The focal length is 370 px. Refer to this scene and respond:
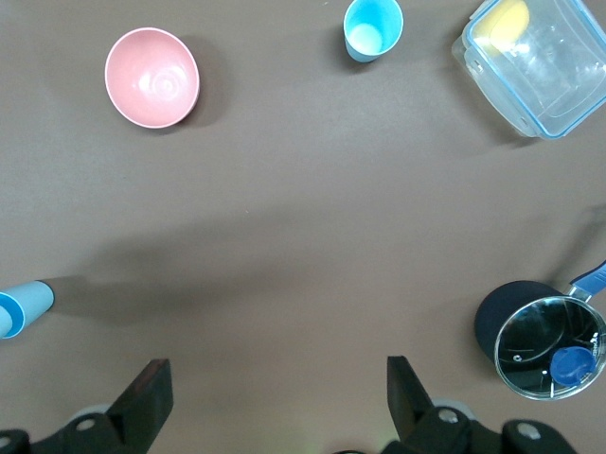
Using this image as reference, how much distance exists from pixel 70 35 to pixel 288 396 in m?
0.696

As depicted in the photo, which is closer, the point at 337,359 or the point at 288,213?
the point at 288,213

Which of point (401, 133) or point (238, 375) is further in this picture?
point (238, 375)

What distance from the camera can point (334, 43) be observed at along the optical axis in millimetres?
550

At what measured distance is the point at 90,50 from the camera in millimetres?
558

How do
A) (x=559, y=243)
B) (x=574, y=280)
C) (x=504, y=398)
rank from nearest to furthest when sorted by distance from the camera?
(x=574, y=280), (x=559, y=243), (x=504, y=398)

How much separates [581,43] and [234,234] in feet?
1.880

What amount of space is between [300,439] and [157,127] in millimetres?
603

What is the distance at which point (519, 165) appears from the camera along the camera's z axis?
579 millimetres

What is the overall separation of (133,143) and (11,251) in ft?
0.957

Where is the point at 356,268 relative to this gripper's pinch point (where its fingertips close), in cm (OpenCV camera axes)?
(9.7, 0.7, 45.4)

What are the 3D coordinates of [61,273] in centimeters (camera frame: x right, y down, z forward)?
(-42.3, 7.9, 63.0)

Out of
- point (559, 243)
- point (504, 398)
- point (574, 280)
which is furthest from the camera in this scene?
point (504, 398)

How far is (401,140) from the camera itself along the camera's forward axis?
57.5 centimetres

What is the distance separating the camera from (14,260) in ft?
2.056

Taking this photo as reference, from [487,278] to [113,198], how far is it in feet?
2.099

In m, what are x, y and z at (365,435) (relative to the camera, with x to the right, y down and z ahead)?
(0.114, 0.388, 0.681)

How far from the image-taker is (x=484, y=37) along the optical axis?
480mm

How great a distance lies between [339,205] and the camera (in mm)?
597

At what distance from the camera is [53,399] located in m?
0.679

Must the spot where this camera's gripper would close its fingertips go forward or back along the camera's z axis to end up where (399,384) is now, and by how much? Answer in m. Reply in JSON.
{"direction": "back", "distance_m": 0.034}

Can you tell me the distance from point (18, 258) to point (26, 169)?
0.512 feet

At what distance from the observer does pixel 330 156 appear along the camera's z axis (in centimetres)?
58.2

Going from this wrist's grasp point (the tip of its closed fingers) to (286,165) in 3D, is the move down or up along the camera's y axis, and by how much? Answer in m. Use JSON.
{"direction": "up", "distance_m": 0.161}

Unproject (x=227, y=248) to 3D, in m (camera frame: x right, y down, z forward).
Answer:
(-0.130, 0.033, 0.615)

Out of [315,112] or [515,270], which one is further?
[515,270]

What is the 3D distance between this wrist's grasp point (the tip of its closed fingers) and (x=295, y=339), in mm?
500
